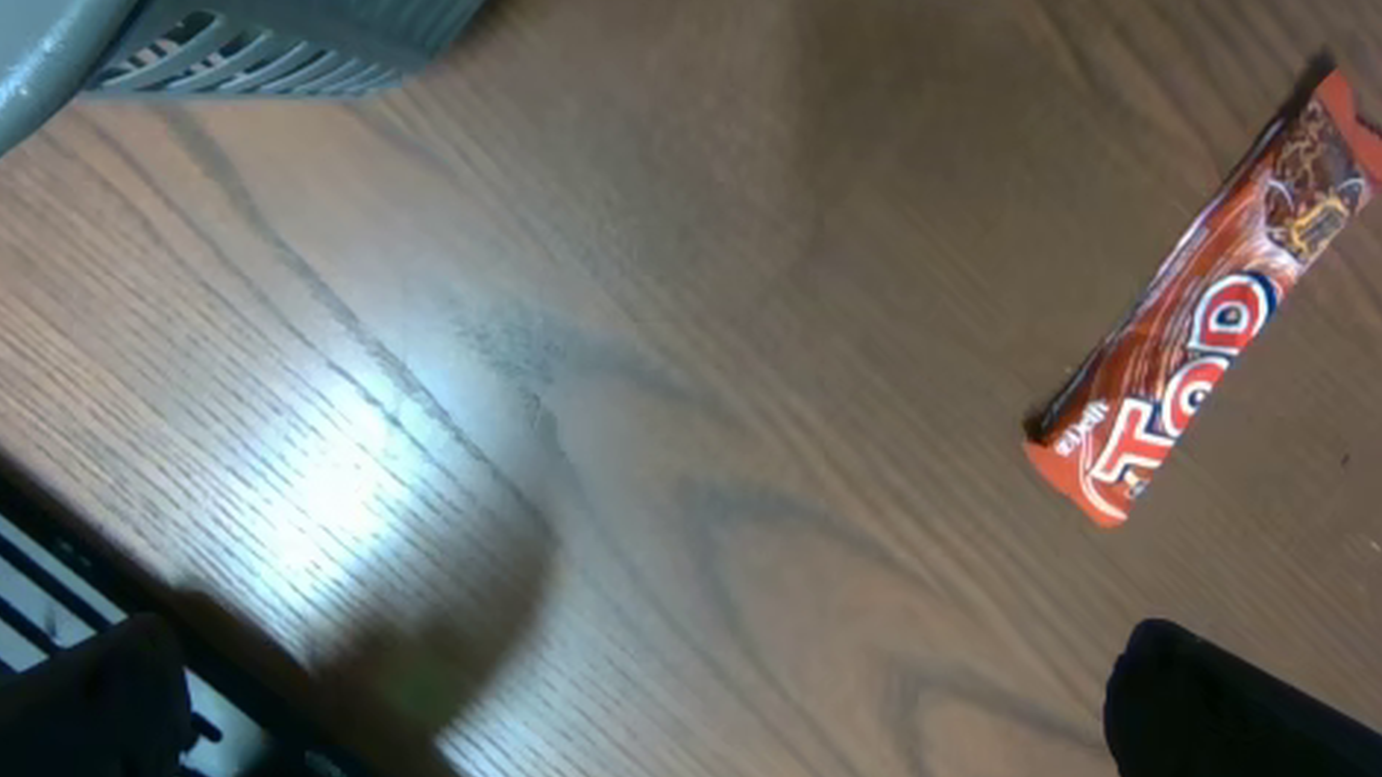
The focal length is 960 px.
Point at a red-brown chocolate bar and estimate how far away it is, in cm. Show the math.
Location: (1313, 171)
Opposite edges: (1062, 490), (1358, 118)
Size in the image = √((1358 - 1062)² + (490 - 118)²) = 475 px
Physical size ≈ 17.7 cm
Depth = focal length × physical size / size in the image = 960 × 17.7 / 475 = 35.8 cm
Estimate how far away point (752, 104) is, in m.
0.361
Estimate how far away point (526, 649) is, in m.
0.388
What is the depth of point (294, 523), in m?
0.383
